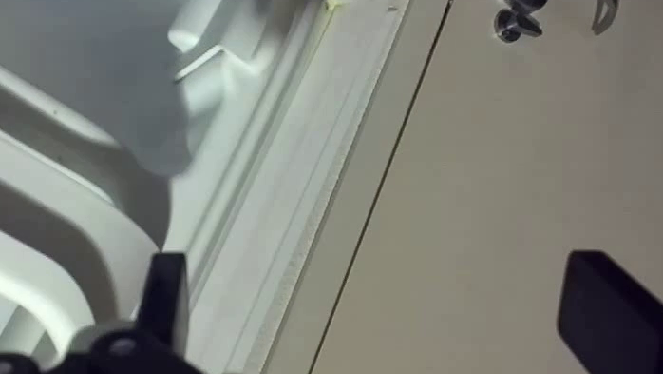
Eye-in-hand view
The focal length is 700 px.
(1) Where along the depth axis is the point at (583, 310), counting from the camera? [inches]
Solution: 6.3 in
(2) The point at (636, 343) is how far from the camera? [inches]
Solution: 5.5 in
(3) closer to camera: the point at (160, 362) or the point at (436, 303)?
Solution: the point at (160, 362)
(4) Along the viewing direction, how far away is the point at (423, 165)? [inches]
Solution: 27.7 in
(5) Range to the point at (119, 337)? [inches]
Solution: 4.5 in
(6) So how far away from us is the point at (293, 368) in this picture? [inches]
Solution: 24.0 in
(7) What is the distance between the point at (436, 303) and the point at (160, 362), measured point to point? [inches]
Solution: 23.9 in
